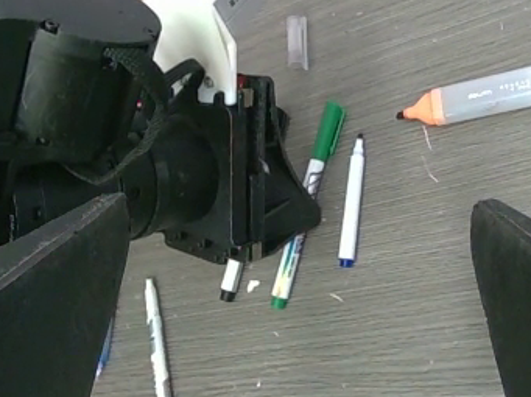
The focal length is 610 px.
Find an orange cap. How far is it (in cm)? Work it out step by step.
Position in the image: (427, 111)
Opposite edges: (397, 113), (441, 106)
Size in the image = √((441 - 397)² + (113 - 106)²) = 45 px
Physical size ≈ 2.9 cm
Depth = focal length · physical size / size in the image = 610 · 2.9 / 45 = 39.3 cm
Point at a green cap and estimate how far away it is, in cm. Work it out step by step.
Position in the image: (330, 129)
Opposite edges: (321, 161), (336, 105)
Size in the image = √((336 - 321)² + (161 - 105)²) = 58 px
Physical size ≈ 3.9 cm
Depth = focal length · physical size / size in the image = 610 · 3.9 / 58 = 41.0 cm
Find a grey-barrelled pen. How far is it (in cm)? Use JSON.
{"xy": [161, 365], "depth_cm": 42.6}
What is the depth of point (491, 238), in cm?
13.4
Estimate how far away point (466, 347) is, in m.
0.333
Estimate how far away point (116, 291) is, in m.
0.142
